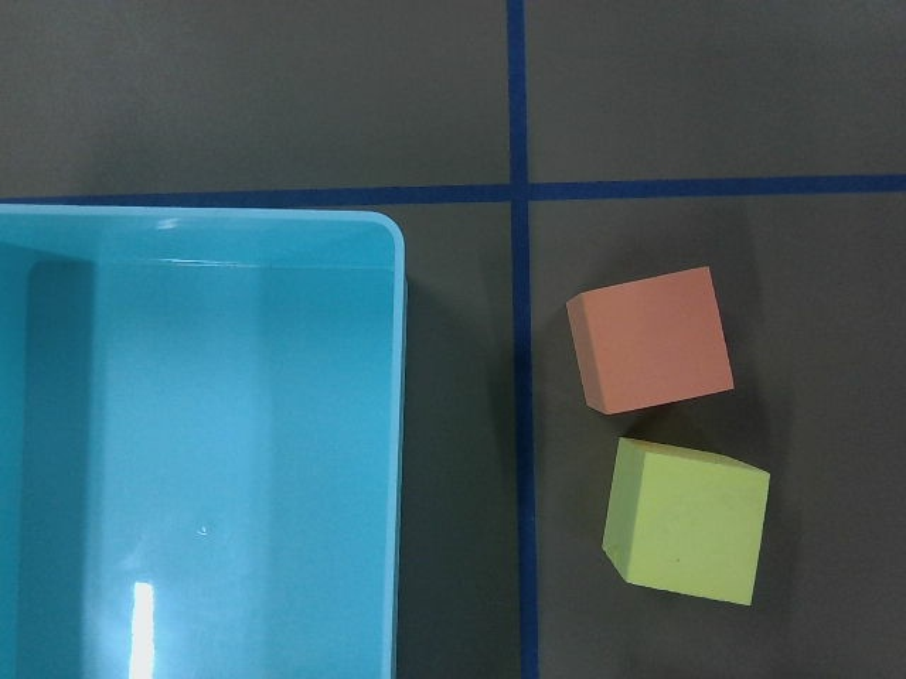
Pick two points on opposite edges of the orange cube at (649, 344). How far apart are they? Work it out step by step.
Physical size ~ 6.0 cm
Opposite edges: (636, 282), (662, 402)
Size in the image = sqrt((662 - 636)**2 + (402 - 282)**2) = 123 px
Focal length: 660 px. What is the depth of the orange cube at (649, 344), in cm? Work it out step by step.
Depth = focal length * physical size / size in the image = 660 * 6.0 / 123 = 32.2 cm
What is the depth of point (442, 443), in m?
0.380
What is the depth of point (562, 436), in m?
0.378
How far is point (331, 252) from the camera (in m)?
0.339
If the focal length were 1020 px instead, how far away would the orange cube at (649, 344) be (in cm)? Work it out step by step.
Depth = focal length * physical size / size in the image = 1020 * 6.0 / 123 = 49.8 cm
